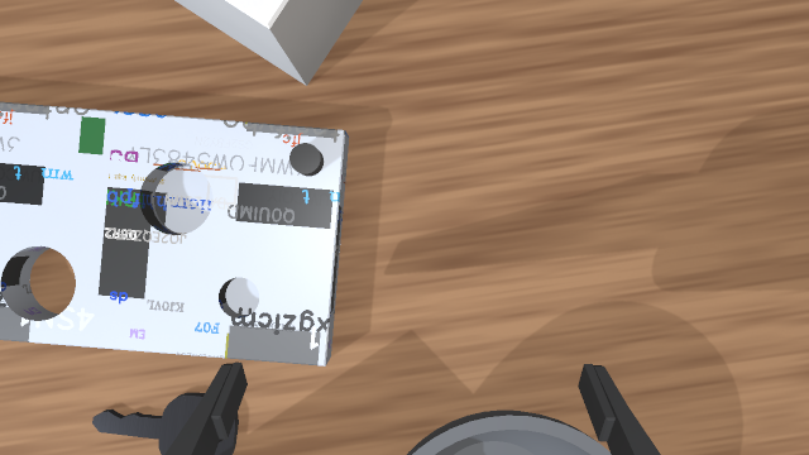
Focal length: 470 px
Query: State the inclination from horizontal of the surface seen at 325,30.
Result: 90°.
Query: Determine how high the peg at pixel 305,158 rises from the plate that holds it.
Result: 0.007 m.
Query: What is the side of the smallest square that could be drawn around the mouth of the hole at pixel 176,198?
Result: 0.025 m.
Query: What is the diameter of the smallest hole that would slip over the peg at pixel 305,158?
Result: 0.010 m.
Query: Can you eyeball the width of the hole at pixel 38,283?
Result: 0.025 m.
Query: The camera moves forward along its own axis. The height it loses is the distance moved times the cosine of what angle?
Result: 1°.
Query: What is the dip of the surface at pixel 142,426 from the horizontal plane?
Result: 0°.
